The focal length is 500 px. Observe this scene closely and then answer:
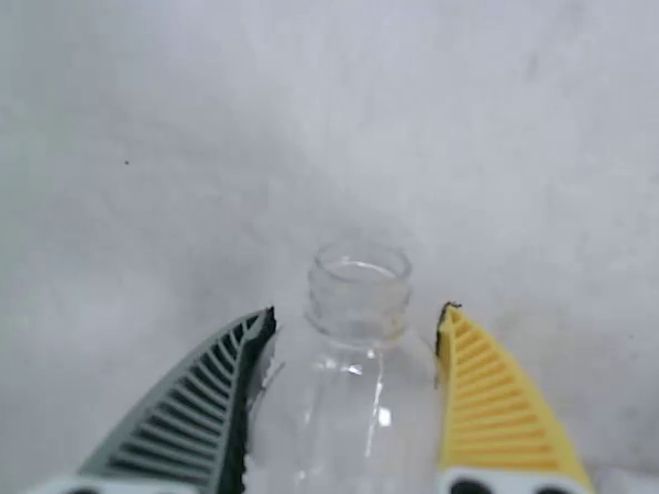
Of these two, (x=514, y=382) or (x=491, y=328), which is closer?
(x=514, y=382)

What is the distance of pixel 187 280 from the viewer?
0.478ft

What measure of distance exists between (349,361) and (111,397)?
0.279 feet

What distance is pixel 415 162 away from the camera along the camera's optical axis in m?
0.141

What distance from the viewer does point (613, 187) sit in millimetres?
141

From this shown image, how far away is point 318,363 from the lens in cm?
10.7

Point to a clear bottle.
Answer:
[358,289]

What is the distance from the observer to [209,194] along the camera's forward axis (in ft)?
0.468

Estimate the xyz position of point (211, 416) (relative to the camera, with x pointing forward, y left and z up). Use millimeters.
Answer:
(93, 22, -32)

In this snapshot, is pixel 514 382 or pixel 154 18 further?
pixel 154 18

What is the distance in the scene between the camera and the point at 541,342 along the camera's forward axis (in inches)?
5.74

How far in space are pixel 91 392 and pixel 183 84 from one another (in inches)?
3.73

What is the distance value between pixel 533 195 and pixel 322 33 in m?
0.074

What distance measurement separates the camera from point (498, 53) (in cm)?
13.8

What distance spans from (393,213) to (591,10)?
0.077 metres

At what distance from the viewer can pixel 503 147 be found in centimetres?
14.0

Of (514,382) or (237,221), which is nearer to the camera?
(514,382)

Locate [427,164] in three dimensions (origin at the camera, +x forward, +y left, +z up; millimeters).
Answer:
(141, -28, 23)
